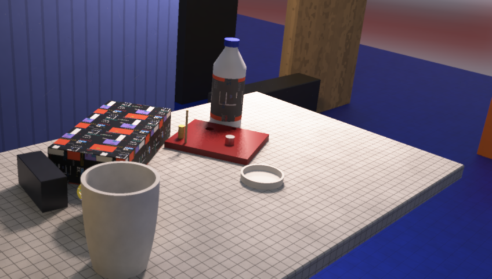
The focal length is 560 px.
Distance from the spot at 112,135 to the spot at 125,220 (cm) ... 32 cm
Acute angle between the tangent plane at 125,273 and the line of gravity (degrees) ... 11 deg
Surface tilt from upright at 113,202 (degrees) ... 1 deg
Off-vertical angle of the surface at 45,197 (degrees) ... 0 deg
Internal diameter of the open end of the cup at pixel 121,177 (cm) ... 8 cm
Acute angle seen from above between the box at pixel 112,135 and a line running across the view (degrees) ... 81 deg
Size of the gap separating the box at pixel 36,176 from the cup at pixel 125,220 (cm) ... 12 cm
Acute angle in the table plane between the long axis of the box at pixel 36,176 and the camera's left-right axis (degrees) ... 52 deg
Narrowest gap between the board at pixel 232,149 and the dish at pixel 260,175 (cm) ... 2 cm
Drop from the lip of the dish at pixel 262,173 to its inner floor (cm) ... 1 cm
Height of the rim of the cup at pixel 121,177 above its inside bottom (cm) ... 11 cm
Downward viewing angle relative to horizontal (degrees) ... 22 deg
